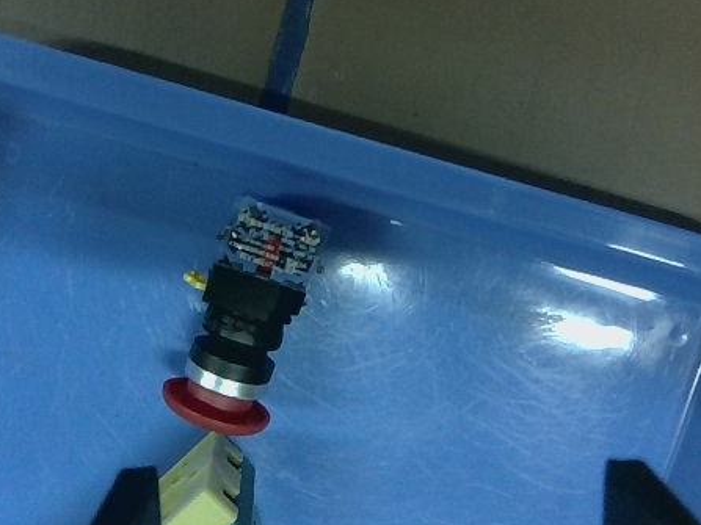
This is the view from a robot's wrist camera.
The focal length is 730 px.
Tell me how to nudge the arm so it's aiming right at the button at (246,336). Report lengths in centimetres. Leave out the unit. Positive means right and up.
-3.7, 1.0
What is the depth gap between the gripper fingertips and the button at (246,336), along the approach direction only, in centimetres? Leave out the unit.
7.9
